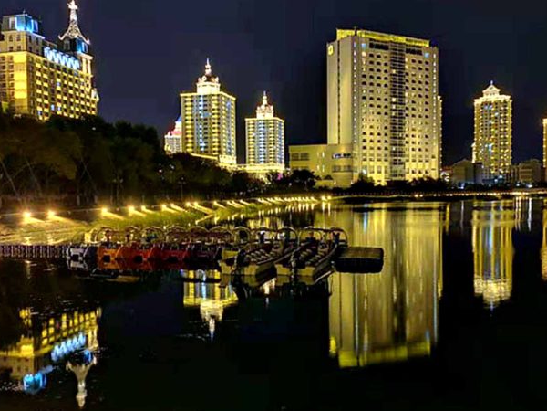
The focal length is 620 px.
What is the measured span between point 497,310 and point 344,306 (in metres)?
5.22

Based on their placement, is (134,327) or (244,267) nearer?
(134,327)

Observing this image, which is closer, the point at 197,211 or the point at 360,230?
the point at 360,230

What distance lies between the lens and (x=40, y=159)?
167 ft

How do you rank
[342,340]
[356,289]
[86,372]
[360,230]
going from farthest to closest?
[360,230], [356,289], [342,340], [86,372]

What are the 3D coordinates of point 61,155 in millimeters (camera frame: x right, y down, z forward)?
(-17828, -4178, 51946)

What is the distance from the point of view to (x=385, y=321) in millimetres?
19693

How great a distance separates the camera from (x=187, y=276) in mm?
28765

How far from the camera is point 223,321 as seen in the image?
19.9 m

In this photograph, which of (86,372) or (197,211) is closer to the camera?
(86,372)

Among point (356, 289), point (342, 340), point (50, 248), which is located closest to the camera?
point (342, 340)

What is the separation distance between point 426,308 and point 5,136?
123 ft

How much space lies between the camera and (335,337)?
1797cm

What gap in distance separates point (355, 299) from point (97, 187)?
178ft

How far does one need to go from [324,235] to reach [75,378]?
25.9 metres

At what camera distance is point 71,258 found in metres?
33.1

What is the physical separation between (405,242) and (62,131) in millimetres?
35241

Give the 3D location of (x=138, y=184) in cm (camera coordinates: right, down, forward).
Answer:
(-1687, -255, 7688)

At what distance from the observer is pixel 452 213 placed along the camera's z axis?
7889cm

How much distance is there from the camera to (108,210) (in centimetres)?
6119

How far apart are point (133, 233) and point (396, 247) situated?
16.5 meters

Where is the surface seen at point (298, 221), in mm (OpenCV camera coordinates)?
(2815, 1793, 69106)

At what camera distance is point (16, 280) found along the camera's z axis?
27.2 m
